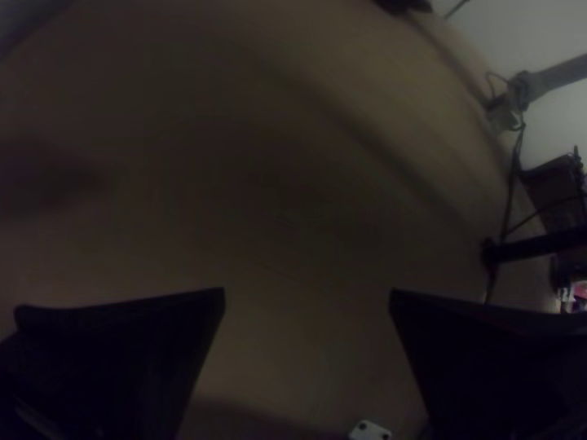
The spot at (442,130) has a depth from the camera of 38.3cm.
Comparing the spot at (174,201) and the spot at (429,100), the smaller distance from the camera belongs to the spot at (174,201).
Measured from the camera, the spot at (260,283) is 23.6cm away.
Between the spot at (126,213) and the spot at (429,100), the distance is 45.0cm.
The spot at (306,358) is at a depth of 23.1cm.
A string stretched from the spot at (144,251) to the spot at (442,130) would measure 43.1cm.
